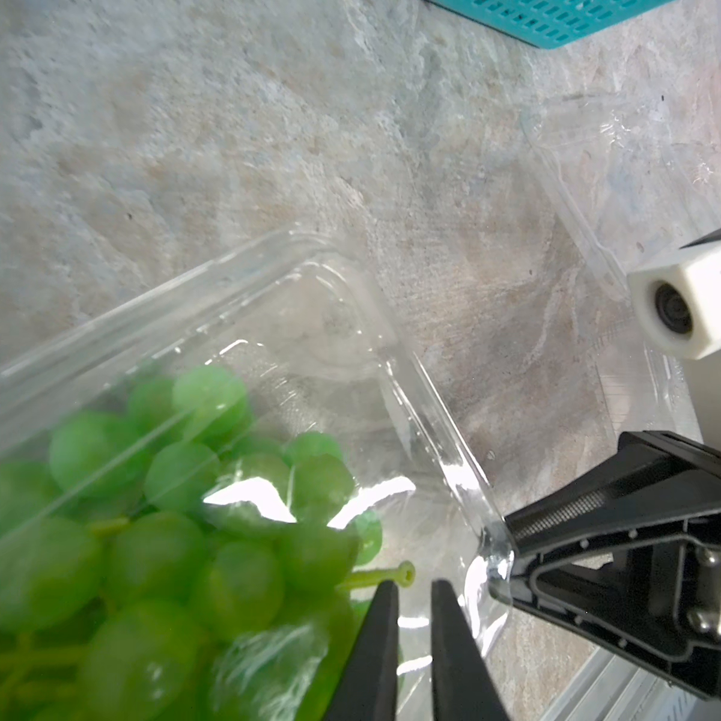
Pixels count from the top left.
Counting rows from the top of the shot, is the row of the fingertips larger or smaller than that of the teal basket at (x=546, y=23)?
larger
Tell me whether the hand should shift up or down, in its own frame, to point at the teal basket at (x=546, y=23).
up
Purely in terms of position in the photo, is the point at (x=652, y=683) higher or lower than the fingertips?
lower
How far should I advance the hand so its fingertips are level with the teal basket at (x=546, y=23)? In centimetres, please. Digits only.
23.0
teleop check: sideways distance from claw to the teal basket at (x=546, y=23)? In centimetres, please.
right by 7.6
